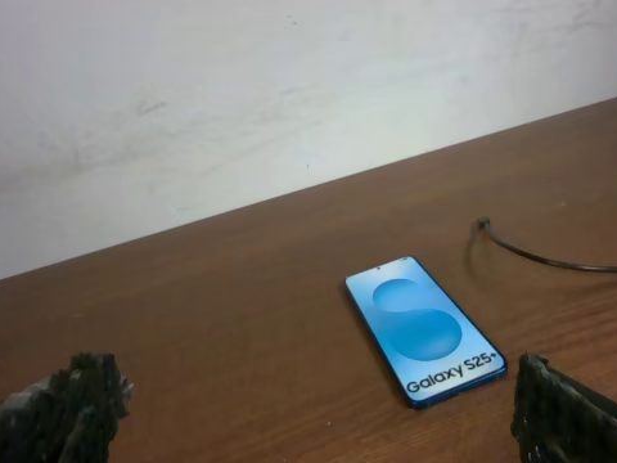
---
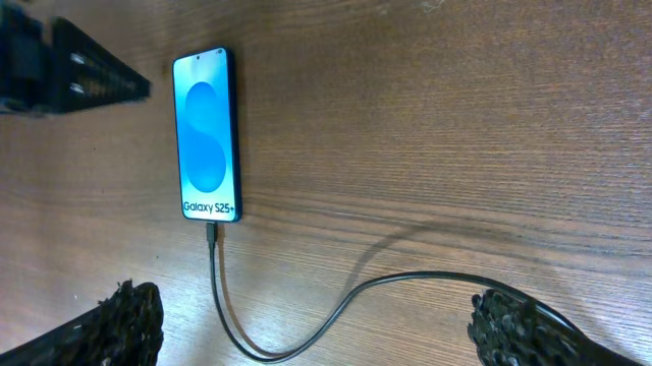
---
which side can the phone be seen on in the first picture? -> right
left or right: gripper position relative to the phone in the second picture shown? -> right
